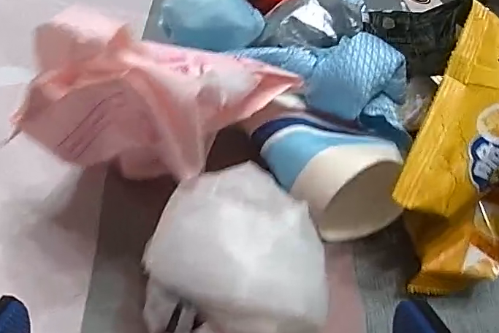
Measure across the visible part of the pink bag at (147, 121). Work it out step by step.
Physical size ~ 6.2 cm
Edges: (130, 178), (172, 45)
Apparent size = sqrt((172 - 130)**2 + (178 - 45)**2) = 139 px
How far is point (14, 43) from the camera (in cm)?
26.1
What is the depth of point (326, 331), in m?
0.177
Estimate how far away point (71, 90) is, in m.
0.108
